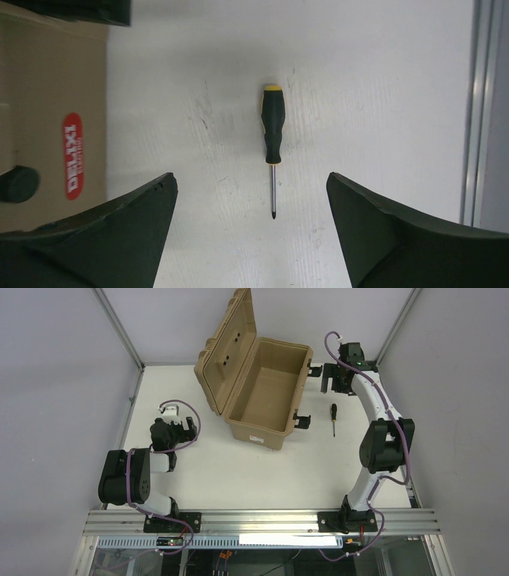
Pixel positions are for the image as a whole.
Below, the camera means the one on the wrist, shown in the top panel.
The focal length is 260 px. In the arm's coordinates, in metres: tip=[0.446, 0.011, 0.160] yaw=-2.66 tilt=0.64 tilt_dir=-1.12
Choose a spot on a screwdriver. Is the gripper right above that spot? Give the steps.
Screwdriver: at (271, 126)
Spot straight below the gripper: (250, 131)
Error right in the picture ≈ 0.022 m
Error up in the picture ≈ 0.009 m
Picture right, in the arm's axes = (cos(yaw), sin(yaw)) = (cos(-2.66), sin(-2.66)) = (-0.886, -0.463)
Picture up, in the arm's axes = (-sin(yaw), cos(yaw)) = (0.463, -0.886)
Move = error right * picture right + error up * picture up = 0.022 * (-0.886, -0.463) + 0.009 * (0.463, -0.886) = (-0.015, -0.018) m
Target = tip + move = (0.446, 0.011) + (-0.015, -0.018) = (0.431, -0.007) m
Length of the move = sqrt((-0.015)^2 + (-0.018)^2) = 0.023 m
Lined up (within 0.02 m)? 0.023 >= 0.02, so no
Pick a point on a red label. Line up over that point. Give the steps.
Red label: at (72, 155)
Spot straight below the gripper: (250, 131)
Error right in the picture ≈ -0.153 m
Error up in the picture ≈ -0.007 m
Picture right, in the arm's axes = (cos(yaw), sin(yaw)) = (cos(-2.66), sin(-2.66)) = (-0.886, -0.463)
Picture up, in the arm's axes = (-sin(yaw), cos(yaw)) = (0.463, -0.886)
Move = error right * picture right + error up * picture up = -0.153 * (-0.886, -0.463) + (-0.007) * (0.463, -0.886) = (0.132, 0.077) m
Target = tip + move = (0.446, 0.011) + (0.132, 0.077) = (0.578, 0.088) m
Length of the move = sqrt(0.132^2 + 0.077^2) = 0.153 m
Lined up before moving (within 0.02 m)? 0.153 >= 0.02, so no
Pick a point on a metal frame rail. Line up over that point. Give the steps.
Metal frame rail: at (480, 108)
Spot straight below the gripper: (250, 131)
Error right in the picture ≈ 0.265 m
Error up in the picture ≈ 0.025 m
Picture right, in the arm's axes = (cos(yaw), sin(yaw)) = (cos(-2.66), sin(-2.66)) = (-0.886, -0.463)
Picture up, in the arm's axes = (-sin(yaw), cos(yaw)) = (0.463, -0.886)
Move = error right * picture right + error up * picture up = 0.265 * (-0.886, -0.463) + 0.025 * (0.463, -0.886) = (-0.223, -0.145) m
Target = tip + move = (0.446, 0.011) + (-0.223, -0.145) = (0.223, -0.134) m
Length of the move = sqrt((-0.223)^2 + (-0.145)^2) = 0.266 m
Lined up before moving (within 0.02 m)? 0.266 >= 0.02, so no
